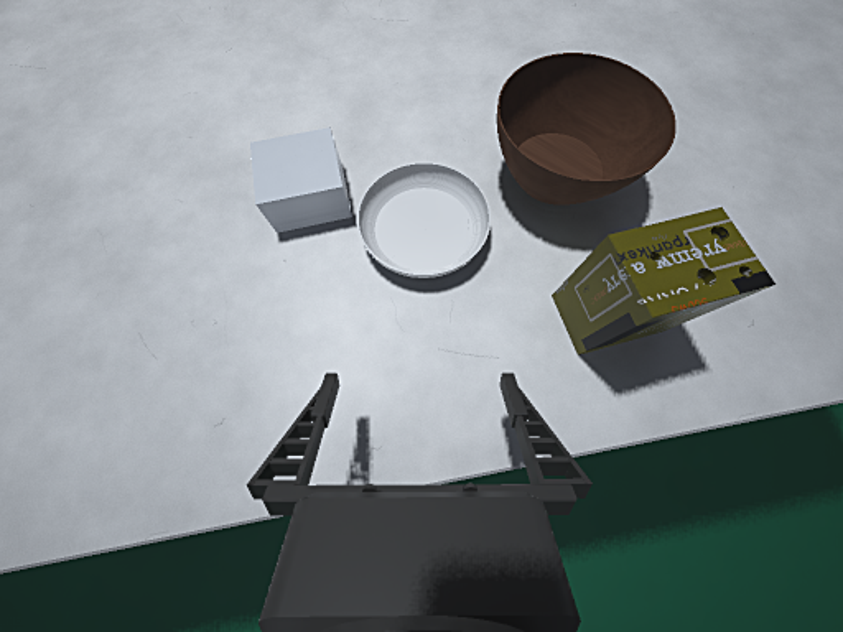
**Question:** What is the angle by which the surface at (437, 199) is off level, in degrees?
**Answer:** 0

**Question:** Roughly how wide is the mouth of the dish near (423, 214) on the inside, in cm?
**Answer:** 9.7

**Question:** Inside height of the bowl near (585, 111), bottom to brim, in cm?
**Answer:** 5.0

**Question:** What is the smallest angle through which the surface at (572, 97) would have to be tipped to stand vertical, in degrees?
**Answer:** 26

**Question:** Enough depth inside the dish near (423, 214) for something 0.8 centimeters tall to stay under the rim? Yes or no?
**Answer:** yes

